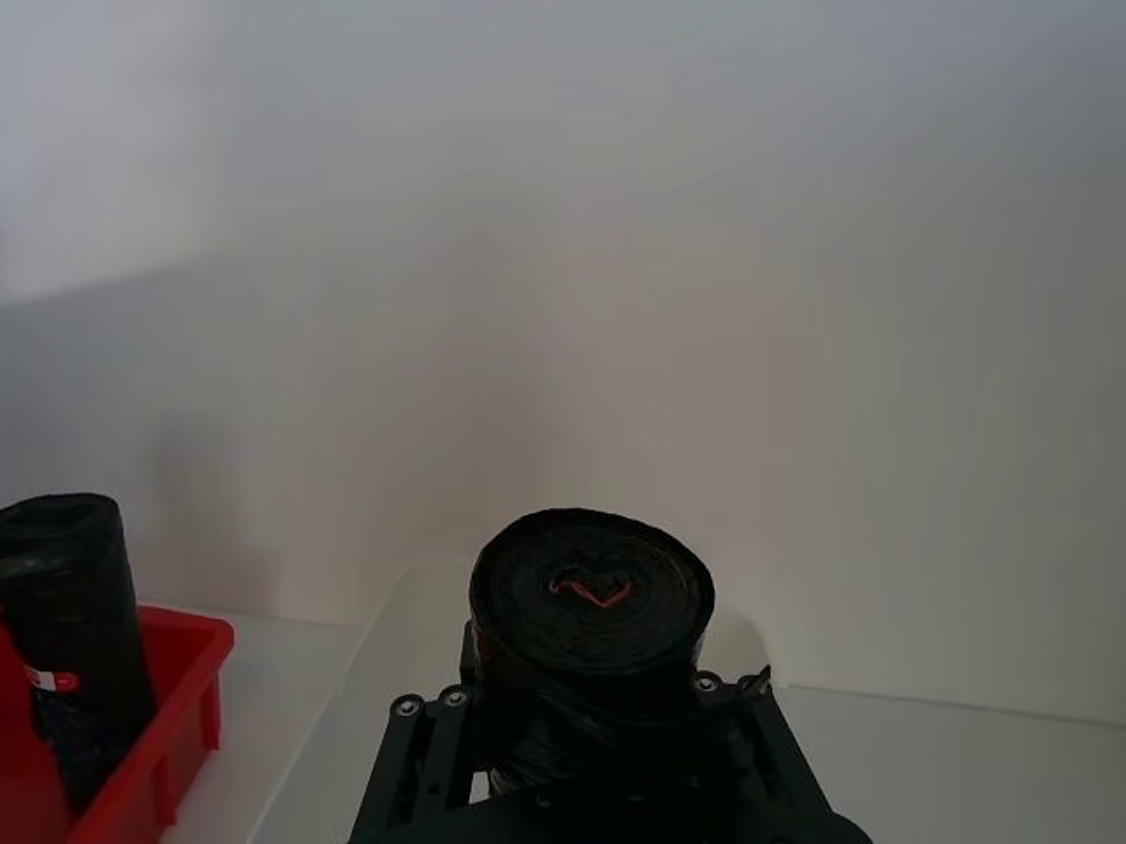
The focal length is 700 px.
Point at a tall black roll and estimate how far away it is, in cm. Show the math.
Pixel: (592, 605)
Edges: (583, 510), (610, 778)
Size in the image = sqrt((610 - 583)**2 + (778 - 510)**2) = 269 px
Physical size ~ 5.4 cm
Depth = focal length * physical size / size in the image = 700 * 5.4 / 269 = 14.1 cm
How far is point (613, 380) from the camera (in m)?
0.409
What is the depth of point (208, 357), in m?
0.422
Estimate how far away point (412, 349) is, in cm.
41.1
